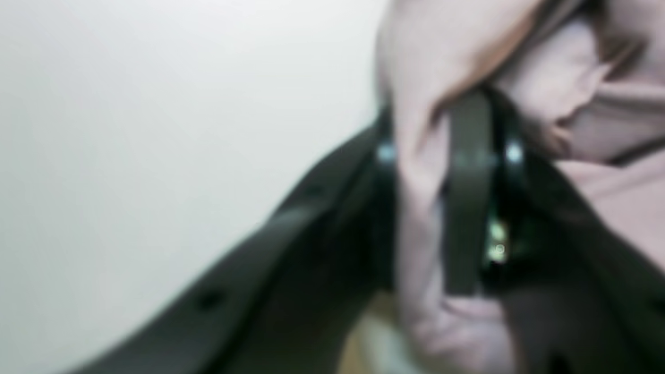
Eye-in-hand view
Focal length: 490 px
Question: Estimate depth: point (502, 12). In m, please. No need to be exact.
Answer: about 0.10 m

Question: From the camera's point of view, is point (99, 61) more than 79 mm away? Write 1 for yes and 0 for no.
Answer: 1

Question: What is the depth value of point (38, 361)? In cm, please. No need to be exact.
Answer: about 14 cm

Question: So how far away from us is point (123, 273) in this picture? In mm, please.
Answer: about 134 mm

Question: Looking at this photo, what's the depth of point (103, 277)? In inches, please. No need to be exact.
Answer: about 5 in

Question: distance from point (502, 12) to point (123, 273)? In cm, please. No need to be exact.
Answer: about 11 cm

